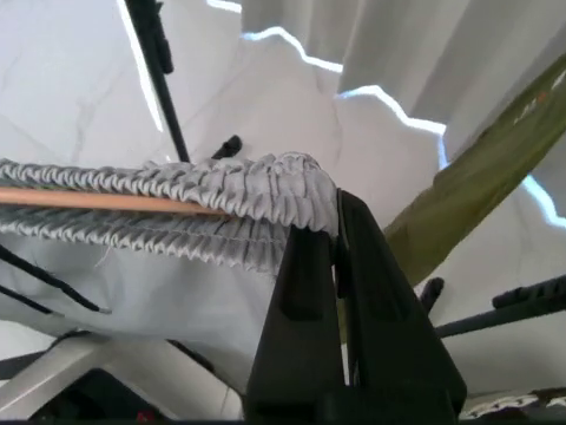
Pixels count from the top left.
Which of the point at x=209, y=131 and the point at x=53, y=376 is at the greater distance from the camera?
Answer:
point at x=209, y=131
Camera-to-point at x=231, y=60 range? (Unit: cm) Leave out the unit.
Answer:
133.8
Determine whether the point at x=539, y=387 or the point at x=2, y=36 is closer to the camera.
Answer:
point at x=539, y=387
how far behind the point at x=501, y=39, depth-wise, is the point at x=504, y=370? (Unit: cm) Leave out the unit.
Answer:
15.2
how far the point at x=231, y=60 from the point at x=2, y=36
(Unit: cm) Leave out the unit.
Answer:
75.8
